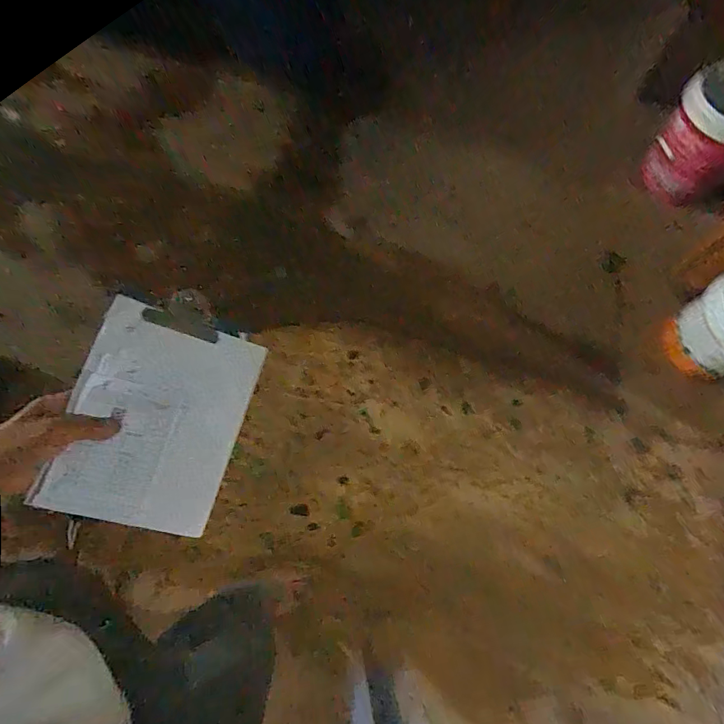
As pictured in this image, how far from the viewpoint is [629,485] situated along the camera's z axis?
1.154 meters

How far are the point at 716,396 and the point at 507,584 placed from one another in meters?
0.804

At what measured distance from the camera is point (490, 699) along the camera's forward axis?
1002 millimetres

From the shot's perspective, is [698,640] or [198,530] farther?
[698,640]

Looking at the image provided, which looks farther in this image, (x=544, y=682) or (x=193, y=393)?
(x=544, y=682)

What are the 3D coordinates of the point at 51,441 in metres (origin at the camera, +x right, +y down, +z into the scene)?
(-0.308, 0.079, 0.426)

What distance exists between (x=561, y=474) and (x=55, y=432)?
1159 mm

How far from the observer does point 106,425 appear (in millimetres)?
456

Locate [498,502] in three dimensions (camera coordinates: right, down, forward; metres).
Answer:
(0.364, 0.374, 1.147)

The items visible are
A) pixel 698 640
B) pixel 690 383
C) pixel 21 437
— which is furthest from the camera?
pixel 690 383

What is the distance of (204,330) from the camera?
1.662ft

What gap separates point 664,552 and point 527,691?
0.469m

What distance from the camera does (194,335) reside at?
1.656 feet

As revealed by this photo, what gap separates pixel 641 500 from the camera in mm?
1129

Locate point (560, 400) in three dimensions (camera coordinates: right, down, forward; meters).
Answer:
(0.570, 0.112, 1.234)

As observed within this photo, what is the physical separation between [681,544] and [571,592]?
0.289m

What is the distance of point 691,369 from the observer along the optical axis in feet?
4.047

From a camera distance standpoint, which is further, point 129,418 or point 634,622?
point 634,622

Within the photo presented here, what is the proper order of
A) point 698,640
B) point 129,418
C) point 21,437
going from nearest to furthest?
1. point 21,437
2. point 129,418
3. point 698,640

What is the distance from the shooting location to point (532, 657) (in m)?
1.044

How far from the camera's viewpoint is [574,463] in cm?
119.3

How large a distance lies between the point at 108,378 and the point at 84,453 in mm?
80

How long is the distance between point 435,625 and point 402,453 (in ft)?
1.439
